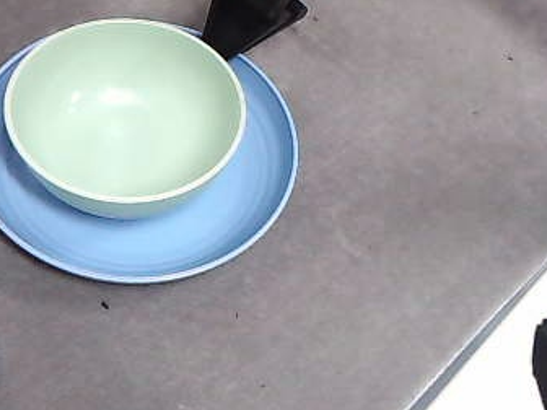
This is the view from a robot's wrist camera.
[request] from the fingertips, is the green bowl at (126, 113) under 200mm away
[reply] No.
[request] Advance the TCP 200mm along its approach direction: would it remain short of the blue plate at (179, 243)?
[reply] Yes.
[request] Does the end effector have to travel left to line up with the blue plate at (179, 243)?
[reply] Yes.
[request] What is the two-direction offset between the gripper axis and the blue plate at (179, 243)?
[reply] 53mm to the left, then 126mm down.
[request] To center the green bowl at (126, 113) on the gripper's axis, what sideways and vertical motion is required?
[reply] 94mm to the left, then 68mm down.
